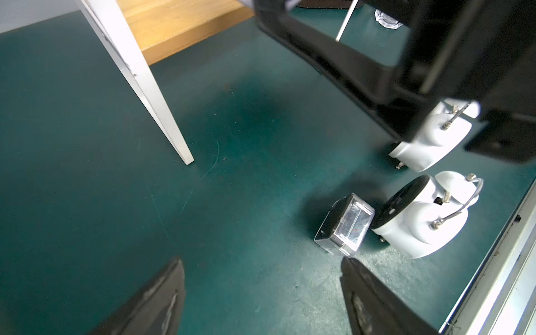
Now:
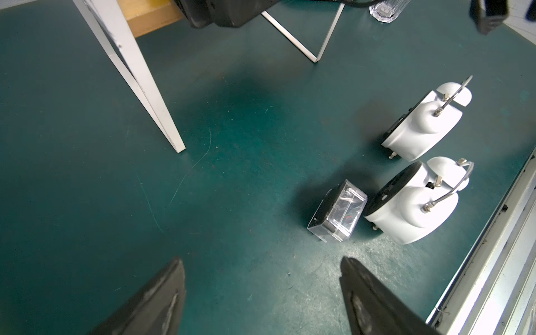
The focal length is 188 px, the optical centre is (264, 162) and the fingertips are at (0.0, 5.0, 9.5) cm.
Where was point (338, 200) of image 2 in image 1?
[345, 214]
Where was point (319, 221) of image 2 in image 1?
[326, 235]
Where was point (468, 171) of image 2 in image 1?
[478, 188]
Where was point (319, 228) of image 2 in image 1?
[326, 241]
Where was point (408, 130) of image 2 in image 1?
[416, 142]
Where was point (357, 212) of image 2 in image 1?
[365, 225]
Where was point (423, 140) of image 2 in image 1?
[431, 153]
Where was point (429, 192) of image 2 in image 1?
[437, 208]
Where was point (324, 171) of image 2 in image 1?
[330, 182]
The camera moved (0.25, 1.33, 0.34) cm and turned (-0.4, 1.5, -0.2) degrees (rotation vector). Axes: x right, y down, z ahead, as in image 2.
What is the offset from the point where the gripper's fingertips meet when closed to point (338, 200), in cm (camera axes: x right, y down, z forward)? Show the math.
Match in image 1: (345, 214)
Lens distortion: small
Without the rotation = (345, 214) rotated by (0.4, -1.5, 0.2) degrees = (339, 212)
Disparity in y = 212 − 200 = 12 px
Pixels from centre = 212 − 162 = 50 px
Depth = (focal length × move down − pixels from centre × move ahead) ÷ disparity = (188 × 1.33 − 50 × 0.34) ÷ 12 = (250.04 − 17) ÷ 12 = 233.04 ÷ 12 = 19.4 cm
Right of the camera ≈ 7.6 cm
Down from the camera ≈ 3.7 cm
From the fingertips = (right, down, depth) − fingertips = (7.6, 3.7, 19.4) − (0.0, 5.0, 9.5) = (7.6, -1.3, 9.9) cm
Would closing now pinch that exact spot? no
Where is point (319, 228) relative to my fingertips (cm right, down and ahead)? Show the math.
Match in image 1: (326, 241)
Lens distortion: small
Without the rotation = (326, 241) rotated by (0.4, -1.5, 0.2) degrees = (320, 239)
Disparity in y = 239 − 228 = 11 px
Pixels from centre = 239 − 162 = 77 px
Depth = (focal length × move down − pixels from centre × move ahead) ÷ disparity = (188 × 1.33 − 77 × 0.34) ÷ 11 = (250.04 − 26.18) ÷ 11 = 223.86 ÷ 11 = 20.4 cm
Right of the camera ≈ 6.0 cm
Down from the camera ≈ 6.7 cm
From the fingertips = (right, down, depth) − fingertips = (6.0, 6.7, 20.4) − (0.0, 5.0, 9.5) = (6.0, 1.7, 10.9) cm
Would closing now pinch that exact spot? no
